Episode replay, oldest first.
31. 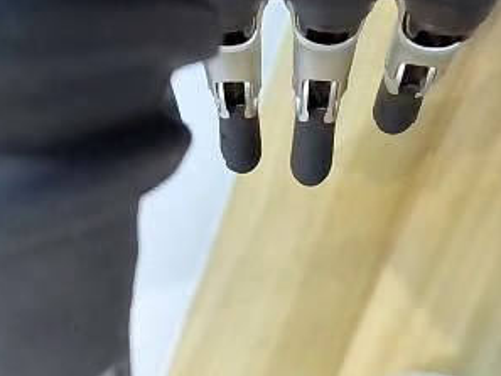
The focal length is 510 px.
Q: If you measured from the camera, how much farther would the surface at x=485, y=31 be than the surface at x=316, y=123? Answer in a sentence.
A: The surface at x=485, y=31 is more remote from the camera than the surface at x=316, y=123 by 2.3 cm.
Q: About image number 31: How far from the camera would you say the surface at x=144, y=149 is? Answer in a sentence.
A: The estimated depth of the surface at x=144, y=149 from the camera is 5.3 cm.
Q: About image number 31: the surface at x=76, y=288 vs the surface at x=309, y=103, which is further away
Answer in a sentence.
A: Measured from the camera, the farther of the surface at x=76, y=288 and the surface at x=309, y=103 is the surface at x=309, y=103.
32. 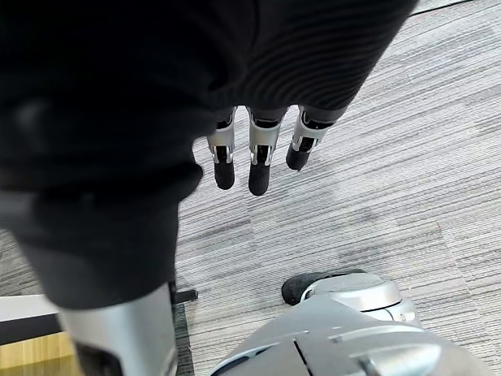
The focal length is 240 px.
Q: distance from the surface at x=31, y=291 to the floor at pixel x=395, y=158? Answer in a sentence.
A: A straight line from the surface at x=31, y=291 to the floor at pixel x=395, y=158 would be 108.9 cm long.
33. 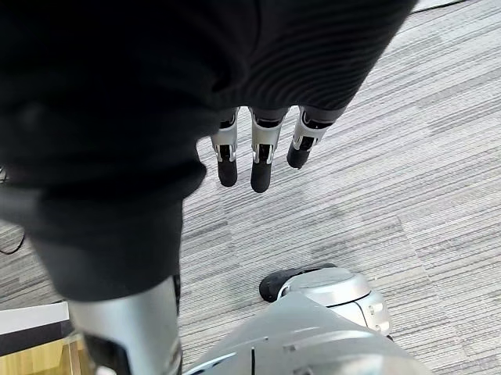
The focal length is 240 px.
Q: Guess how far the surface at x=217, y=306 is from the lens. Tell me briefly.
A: The surface at x=217, y=306 is at a depth of 57.2 cm.
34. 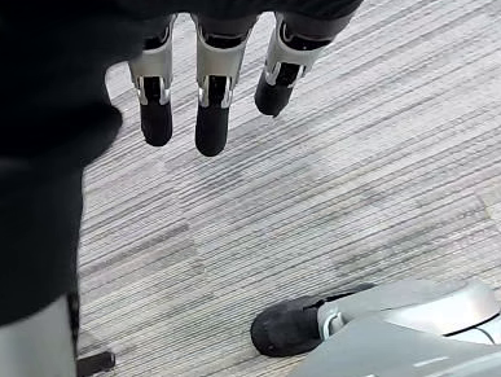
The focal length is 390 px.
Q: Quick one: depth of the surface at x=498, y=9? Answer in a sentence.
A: The surface at x=498, y=9 appears at a camera distance of 58.8 cm.
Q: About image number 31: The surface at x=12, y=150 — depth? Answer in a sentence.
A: The z-distance from the camera to the surface at x=12, y=150 is 4.4 cm.
